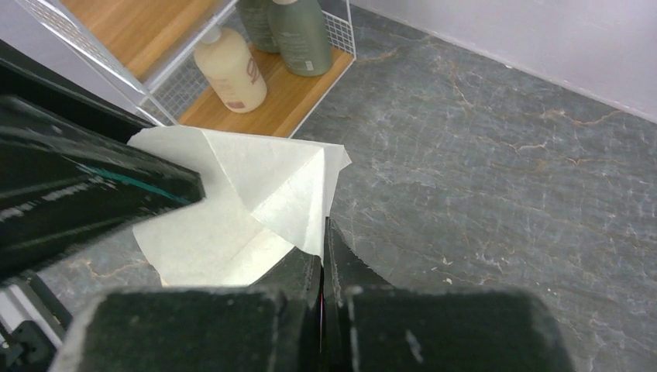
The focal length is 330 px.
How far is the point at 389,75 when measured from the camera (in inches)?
22.10

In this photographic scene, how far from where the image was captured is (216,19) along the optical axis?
330mm

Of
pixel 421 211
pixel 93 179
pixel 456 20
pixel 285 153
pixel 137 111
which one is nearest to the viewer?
pixel 93 179

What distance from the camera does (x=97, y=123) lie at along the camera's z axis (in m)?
0.125

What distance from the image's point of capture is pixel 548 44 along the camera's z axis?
47.5cm

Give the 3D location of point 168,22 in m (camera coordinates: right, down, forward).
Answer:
(-0.152, -0.158, 0.317)

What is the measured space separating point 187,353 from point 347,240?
441mm

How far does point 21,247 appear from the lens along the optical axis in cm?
10.6

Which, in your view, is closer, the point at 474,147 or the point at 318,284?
the point at 318,284

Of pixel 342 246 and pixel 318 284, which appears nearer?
pixel 318 284

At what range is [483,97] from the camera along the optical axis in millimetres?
520

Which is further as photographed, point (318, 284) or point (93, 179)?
point (93, 179)

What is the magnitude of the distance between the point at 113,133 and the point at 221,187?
4.6 centimetres

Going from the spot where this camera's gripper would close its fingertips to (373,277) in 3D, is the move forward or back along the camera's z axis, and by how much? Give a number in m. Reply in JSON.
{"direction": "back", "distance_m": 0.065}

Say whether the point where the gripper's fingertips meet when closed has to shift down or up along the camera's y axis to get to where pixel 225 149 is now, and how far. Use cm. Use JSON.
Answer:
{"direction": "up", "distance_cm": 3.3}

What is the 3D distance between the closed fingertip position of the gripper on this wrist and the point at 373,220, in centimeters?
33.0

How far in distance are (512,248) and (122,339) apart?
48.0 centimetres

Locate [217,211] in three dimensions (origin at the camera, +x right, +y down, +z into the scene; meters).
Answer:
(-0.050, 0.011, 0.150)

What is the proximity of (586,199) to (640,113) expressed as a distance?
16.2 centimetres

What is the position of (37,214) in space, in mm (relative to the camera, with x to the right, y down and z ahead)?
(-91, 9, 104)

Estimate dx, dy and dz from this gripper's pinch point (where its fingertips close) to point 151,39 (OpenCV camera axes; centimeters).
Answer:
(-16.4, -15.7, 16.3)

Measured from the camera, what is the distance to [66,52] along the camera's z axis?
528mm

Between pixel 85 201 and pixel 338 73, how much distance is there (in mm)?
509

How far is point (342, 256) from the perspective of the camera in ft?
0.325

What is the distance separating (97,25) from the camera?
0.332m

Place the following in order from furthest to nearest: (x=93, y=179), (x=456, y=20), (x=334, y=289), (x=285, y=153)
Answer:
(x=456, y=20) → (x=285, y=153) → (x=93, y=179) → (x=334, y=289)
